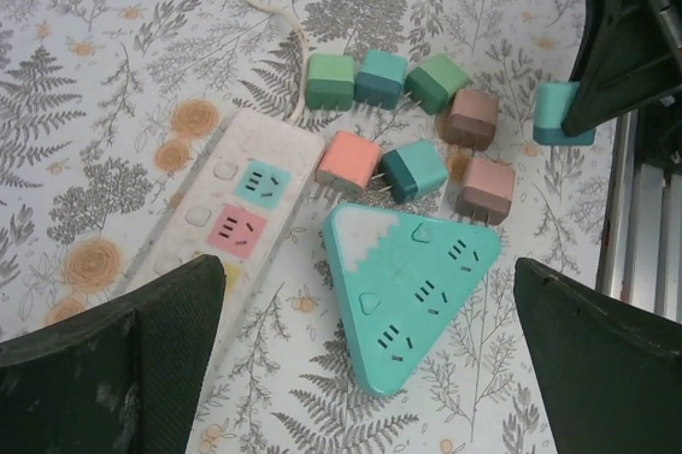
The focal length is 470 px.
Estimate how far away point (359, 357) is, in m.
0.316
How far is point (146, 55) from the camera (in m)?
0.438
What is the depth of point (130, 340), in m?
0.092
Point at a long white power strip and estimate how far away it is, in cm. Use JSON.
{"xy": [241, 218], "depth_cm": 35.0}
